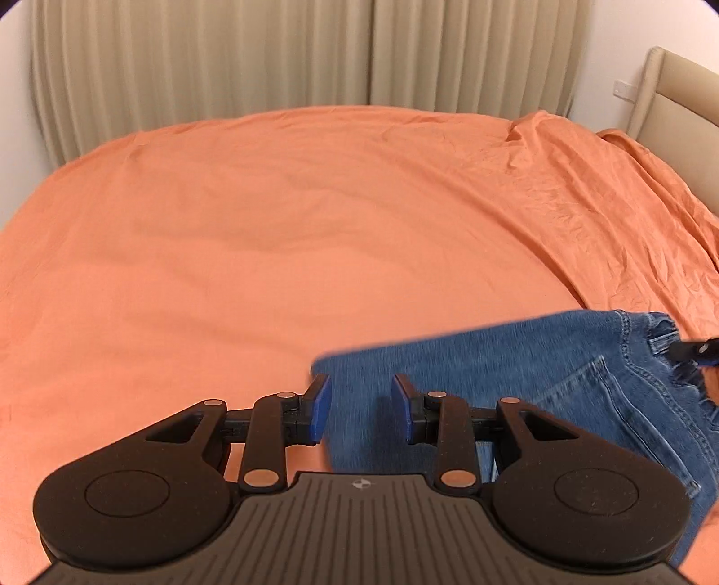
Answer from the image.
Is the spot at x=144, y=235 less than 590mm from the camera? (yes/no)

Yes

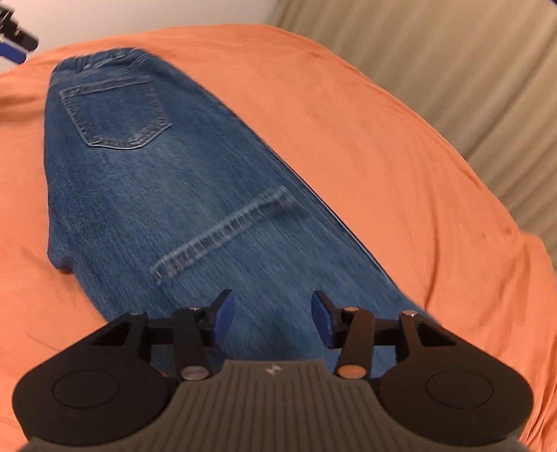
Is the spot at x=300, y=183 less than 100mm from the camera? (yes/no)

No

